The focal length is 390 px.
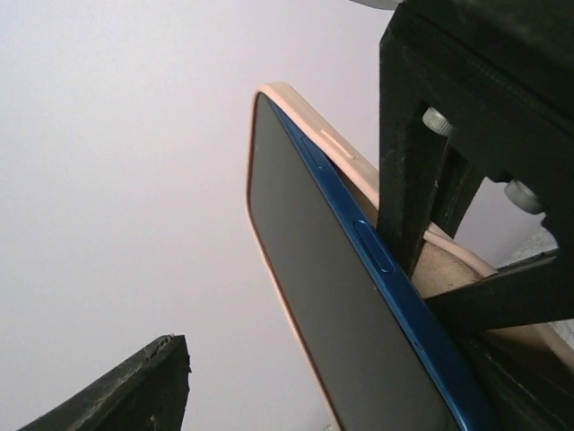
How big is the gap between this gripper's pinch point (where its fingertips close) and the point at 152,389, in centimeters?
3.8

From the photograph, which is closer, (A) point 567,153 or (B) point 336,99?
(A) point 567,153

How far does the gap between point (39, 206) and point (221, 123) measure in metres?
0.194

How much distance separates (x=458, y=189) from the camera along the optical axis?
103 millimetres

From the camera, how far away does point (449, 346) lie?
8.4 cm

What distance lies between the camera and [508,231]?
42.4 cm

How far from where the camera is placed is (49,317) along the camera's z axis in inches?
16.22

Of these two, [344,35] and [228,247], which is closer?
[344,35]

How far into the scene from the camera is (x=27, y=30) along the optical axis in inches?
14.18

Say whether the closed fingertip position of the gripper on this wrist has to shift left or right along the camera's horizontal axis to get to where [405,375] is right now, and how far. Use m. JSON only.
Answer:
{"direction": "right", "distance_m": 0.022}

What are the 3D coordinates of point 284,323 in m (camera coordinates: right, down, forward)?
(-0.002, 0.120, 0.431)

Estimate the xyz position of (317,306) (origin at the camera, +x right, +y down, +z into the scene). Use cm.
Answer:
(1.1, 3.3, 14.2)

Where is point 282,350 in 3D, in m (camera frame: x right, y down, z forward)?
(-0.004, 0.152, 0.437)

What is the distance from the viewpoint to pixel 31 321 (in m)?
0.412

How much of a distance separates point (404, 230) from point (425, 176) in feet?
0.049

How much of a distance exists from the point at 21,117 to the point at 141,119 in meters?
0.109

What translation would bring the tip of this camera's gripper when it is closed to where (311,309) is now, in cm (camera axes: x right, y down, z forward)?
(0.3, 0.2, 5.5)

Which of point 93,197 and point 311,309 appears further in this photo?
point 93,197

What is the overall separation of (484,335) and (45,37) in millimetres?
426

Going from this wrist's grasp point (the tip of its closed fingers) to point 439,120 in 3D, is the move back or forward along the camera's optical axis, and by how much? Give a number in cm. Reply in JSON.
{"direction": "back", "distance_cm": 2.4}

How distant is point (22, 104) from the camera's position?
0.372 meters

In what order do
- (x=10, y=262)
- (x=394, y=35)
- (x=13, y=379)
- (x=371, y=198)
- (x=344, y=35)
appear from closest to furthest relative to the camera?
(x=394, y=35), (x=371, y=198), (x=344, y=35), (x=10, y=262), (x=13, y=379)

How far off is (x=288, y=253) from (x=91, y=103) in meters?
0.305

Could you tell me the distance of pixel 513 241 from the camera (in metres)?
0.426

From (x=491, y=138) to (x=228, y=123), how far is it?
341mm

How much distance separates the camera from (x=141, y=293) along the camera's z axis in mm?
412

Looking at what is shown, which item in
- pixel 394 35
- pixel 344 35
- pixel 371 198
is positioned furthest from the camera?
pixel 344 35
